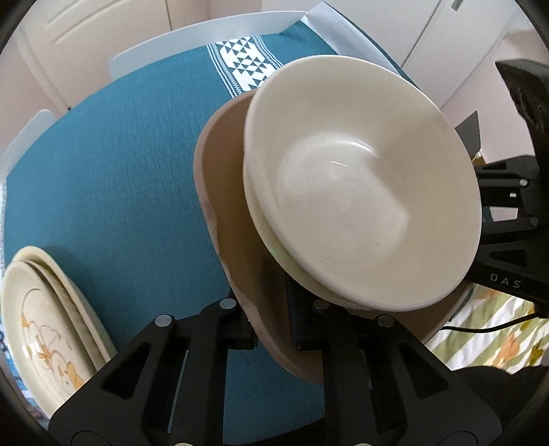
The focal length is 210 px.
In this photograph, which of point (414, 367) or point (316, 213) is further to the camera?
point (316, 213)

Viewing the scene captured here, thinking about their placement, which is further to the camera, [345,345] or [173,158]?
[173,158]

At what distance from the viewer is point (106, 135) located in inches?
5.55

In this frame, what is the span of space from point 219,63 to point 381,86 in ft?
0.585

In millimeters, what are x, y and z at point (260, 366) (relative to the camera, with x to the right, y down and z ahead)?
(-7, 93, 107)

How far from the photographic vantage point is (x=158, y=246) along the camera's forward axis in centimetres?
12.1

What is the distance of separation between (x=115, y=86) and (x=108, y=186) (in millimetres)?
145

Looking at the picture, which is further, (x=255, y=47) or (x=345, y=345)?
(x=255, y=47)

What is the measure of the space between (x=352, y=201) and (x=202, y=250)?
0.098m

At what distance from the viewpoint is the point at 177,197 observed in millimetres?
132

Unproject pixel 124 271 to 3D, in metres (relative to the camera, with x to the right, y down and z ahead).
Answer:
(-0.100, 0.036, 0.113)

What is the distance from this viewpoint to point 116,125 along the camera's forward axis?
0.145 metres

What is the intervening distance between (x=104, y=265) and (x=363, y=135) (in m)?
0.199

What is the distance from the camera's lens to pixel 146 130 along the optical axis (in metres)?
0.146

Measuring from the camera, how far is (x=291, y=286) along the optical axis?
3.55 inches

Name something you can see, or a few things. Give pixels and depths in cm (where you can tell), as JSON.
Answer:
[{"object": "tan wavy-rimmed plate", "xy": [226, 192]}, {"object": "teal tablecloth", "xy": [119, 154], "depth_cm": 13.7}]

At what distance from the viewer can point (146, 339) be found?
0.057 metres

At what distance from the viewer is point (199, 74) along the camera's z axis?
0.170 metres
